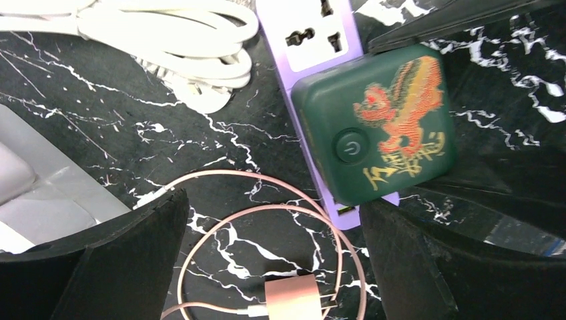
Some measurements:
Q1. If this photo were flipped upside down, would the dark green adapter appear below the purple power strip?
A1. yes

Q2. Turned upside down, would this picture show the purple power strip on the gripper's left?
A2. yes

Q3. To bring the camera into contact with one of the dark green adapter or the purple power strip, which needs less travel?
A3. the dark green adapter

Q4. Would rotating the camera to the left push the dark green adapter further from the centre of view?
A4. yes

